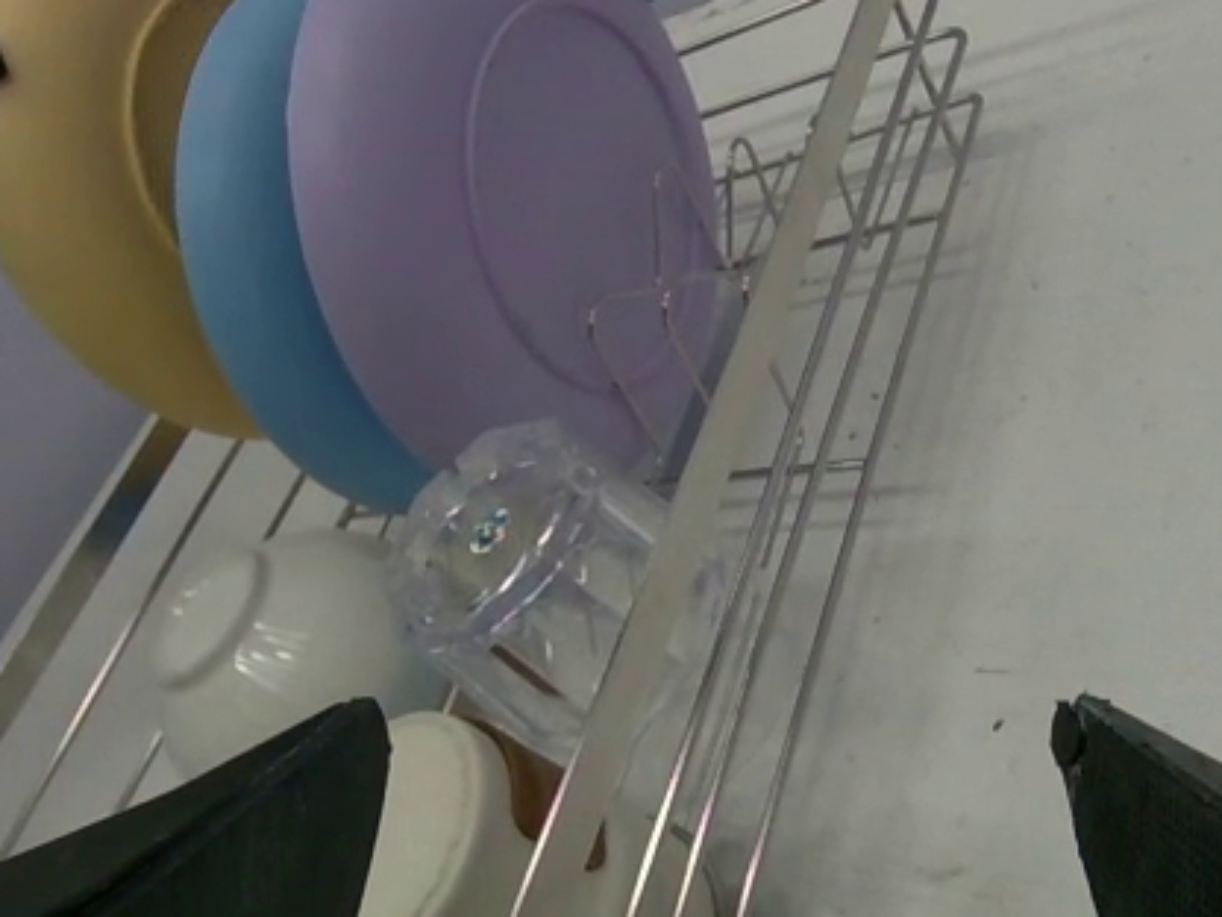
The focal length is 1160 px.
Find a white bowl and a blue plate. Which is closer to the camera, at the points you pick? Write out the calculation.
White bowl: at (280, 633), depth ≈ 38.1 cm
Blue plate: at (248, 280), depth ≈ 33.5 cm
Compare the depths: 33.5 < 38.1
Closer: blue plate
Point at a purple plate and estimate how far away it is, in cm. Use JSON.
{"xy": [489, 113], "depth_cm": 32.7}
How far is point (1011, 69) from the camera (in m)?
0.47
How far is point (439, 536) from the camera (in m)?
0.29
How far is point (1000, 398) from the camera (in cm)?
37.6
